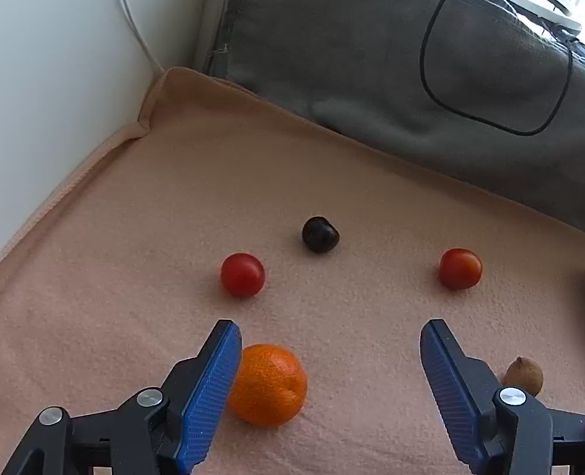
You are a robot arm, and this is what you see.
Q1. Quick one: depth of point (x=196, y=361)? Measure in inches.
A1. 4 inches

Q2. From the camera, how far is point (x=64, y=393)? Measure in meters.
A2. 0.13 meters

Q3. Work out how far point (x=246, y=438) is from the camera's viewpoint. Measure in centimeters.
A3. 14 centimeters

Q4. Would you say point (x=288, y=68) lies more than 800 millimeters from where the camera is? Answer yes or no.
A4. no

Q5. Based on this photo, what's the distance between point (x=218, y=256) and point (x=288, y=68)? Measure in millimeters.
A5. 209 millimeters

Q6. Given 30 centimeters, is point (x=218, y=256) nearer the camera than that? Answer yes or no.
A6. yes

